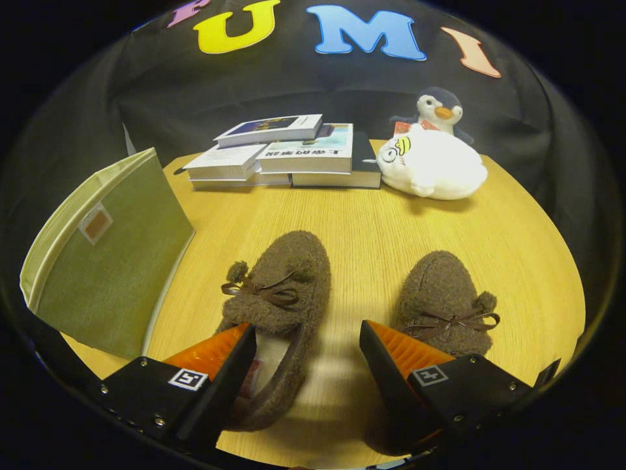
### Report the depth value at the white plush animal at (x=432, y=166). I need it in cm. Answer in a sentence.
Looking through the camera, the white plush animal at (x=432, y=166) is about 27.3 centimetres away.

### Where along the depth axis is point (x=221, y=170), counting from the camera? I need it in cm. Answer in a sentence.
The distance from the camera to point (x=221, y=170) comes out to 34.9 centimetres.

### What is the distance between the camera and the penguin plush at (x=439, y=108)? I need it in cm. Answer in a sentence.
Looking through the camera, the penguin plush at (x=439, y=108) is about 29.3 centimetres away.

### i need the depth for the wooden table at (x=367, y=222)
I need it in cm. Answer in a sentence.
As far as I can tell, the wooden table at (x=367, y=222) is 29.2 centimetres from the camera.

